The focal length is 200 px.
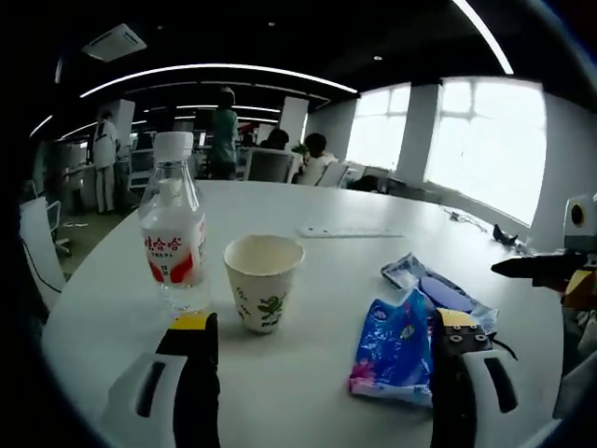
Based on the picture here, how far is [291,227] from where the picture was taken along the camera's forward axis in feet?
1.453

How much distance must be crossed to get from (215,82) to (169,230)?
563.8cm

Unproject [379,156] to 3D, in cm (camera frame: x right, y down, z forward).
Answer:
(116.3, -140.1, 344.8)

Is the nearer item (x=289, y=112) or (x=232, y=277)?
(x=232, y=277)

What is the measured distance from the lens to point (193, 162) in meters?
3.641

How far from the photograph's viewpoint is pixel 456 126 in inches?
76.34

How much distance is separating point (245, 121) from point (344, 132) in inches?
119.15

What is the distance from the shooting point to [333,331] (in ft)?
0.632

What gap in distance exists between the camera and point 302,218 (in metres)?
0.507

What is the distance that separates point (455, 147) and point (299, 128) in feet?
13.933

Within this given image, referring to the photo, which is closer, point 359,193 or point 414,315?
point 414,315

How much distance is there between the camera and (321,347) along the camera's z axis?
170 mm

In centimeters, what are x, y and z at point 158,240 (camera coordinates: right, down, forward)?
(-11.2, 0.7, 10.5)

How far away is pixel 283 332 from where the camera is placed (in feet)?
0.592

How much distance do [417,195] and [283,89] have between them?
436.7cm

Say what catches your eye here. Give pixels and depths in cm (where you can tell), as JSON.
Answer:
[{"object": "paper cup", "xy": [264, 280], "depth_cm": 13.8}, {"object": "blue packet", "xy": [396, 350], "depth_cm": 15.6}, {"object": "water bottle", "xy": [173, 224]}]

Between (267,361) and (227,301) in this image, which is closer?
(267,361)

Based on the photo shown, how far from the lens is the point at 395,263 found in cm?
31.6
